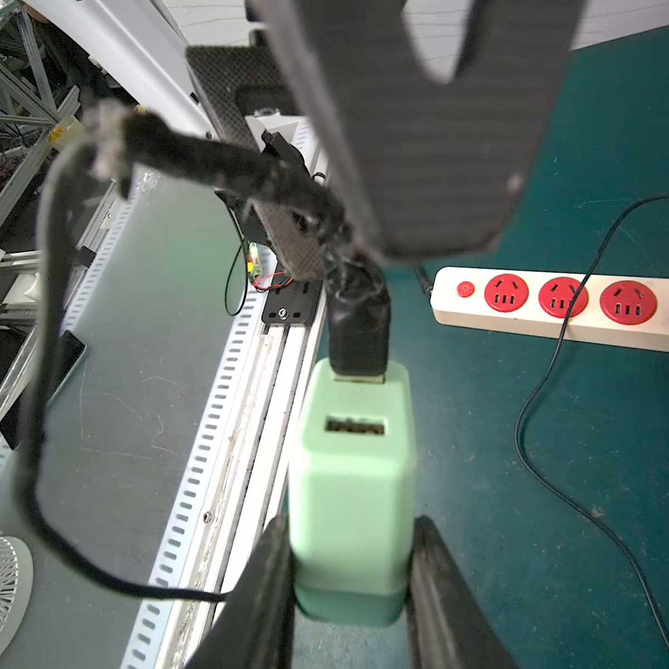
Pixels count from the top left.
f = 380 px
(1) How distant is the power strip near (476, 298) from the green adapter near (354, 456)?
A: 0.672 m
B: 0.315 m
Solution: B
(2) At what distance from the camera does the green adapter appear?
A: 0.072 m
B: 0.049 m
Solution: A
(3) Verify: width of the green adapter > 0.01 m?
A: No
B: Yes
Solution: B
